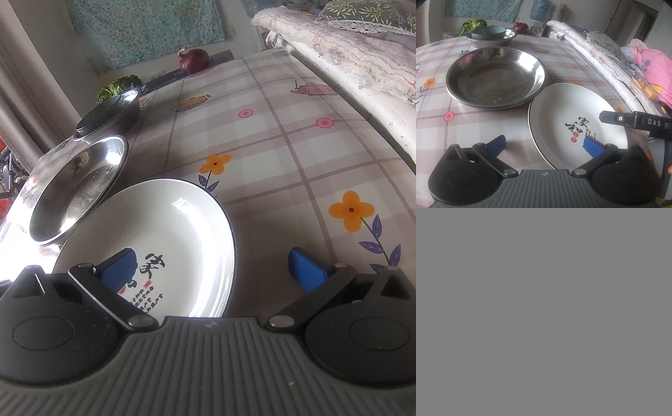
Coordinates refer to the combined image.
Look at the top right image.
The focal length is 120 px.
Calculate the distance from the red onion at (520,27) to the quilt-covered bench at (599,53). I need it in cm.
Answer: About 43.5 cm.
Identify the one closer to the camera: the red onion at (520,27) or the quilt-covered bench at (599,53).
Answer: The quilt-covered bench.
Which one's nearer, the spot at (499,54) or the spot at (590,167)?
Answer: The spot at (590,167).
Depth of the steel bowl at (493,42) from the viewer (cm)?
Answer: About 26.2 cm.
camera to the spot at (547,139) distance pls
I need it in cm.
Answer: About 16.1 cm.
